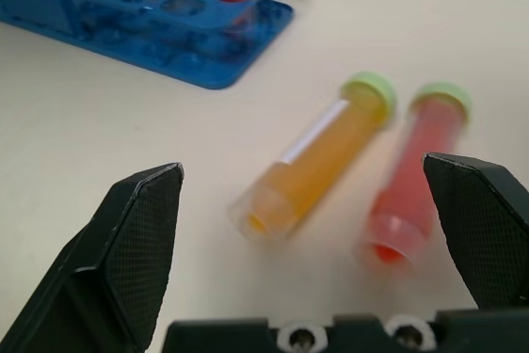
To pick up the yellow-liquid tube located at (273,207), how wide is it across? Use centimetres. 2.8 centimetres
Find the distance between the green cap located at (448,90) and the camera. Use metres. 0.221 metres
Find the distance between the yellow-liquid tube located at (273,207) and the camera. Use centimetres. 17.2 centimetres
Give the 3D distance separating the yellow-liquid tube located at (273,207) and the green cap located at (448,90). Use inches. 5.2 inches
